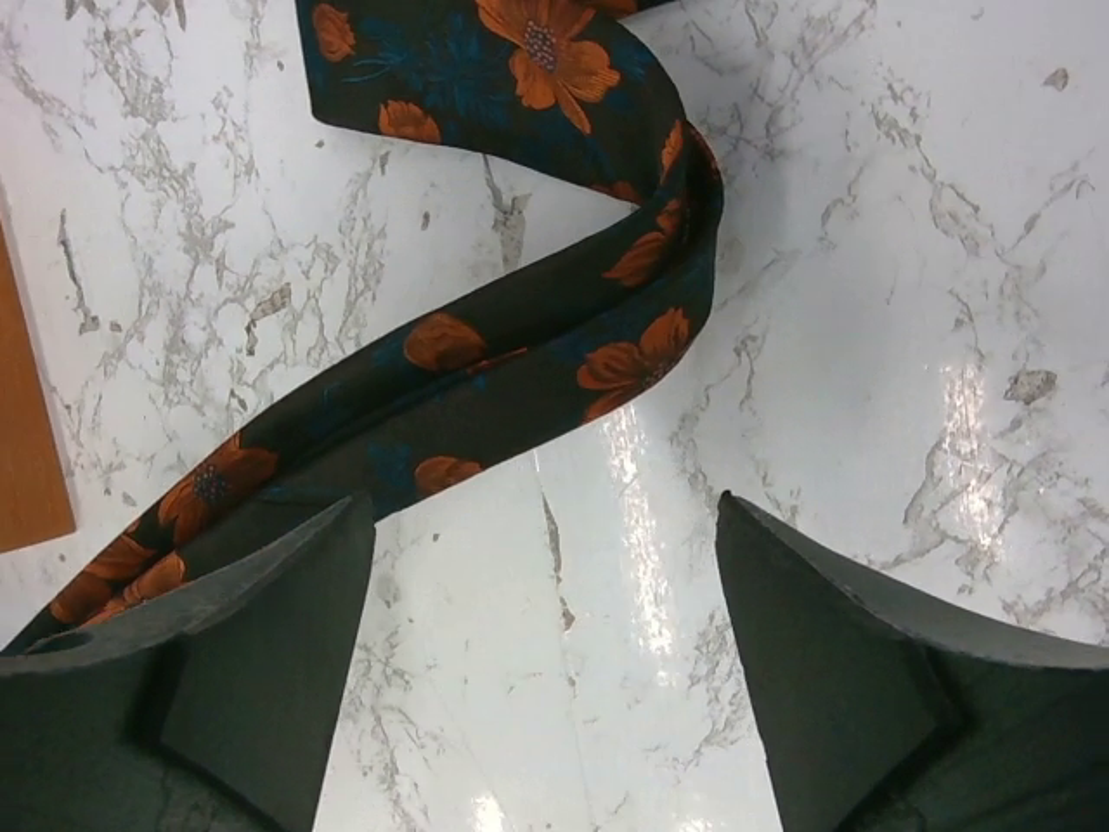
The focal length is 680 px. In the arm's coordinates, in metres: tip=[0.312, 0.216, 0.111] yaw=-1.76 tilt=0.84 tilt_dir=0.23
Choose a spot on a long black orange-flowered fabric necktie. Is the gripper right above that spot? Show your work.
Long black orange-flowered fabric necktie: at (541, 85)
Going straight down, the gripper lands at: (659, 447)
Offset right in the image ≈ -0.030 m
Offset up in the image ≈ 0.115 m
Image right, in the arm's axes = (cos(yaw), sin(yaw)) = (cos(-1.76), sin(-1.76)) = (-0.188, -0.982)
Image up, in the arm's axes = (-sin(yaw), cos(yaw)) = (0.982, -0.188)
Move = offset right × image right + offset up × image up = -0.030 × (-0.188, -0.982) + 0.115 × (0.982, -0.188) = (0.119, 0.008) m
Goal = tip + move = (0.312, 0.216) + (0.119, 0.008) = (0.431, 0.224) m
Distance to move = √(0.119² + 0.008²) = 0.119 m
Lined up (within 0.02 m)? 0.119 ≥ 0.02, so no
